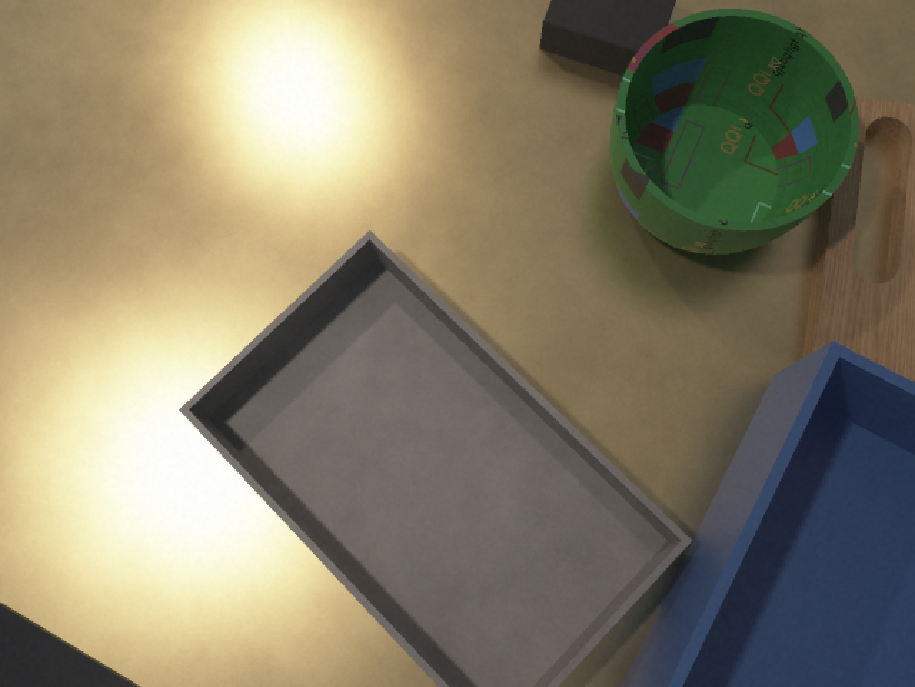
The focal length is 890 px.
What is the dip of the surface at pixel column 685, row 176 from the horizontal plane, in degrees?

0

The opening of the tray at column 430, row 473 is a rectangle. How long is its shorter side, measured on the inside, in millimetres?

140

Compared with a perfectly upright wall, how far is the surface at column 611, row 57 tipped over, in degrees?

0

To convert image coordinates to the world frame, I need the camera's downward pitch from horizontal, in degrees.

77

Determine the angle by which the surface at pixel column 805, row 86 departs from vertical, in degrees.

5

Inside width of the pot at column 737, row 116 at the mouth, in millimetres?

123

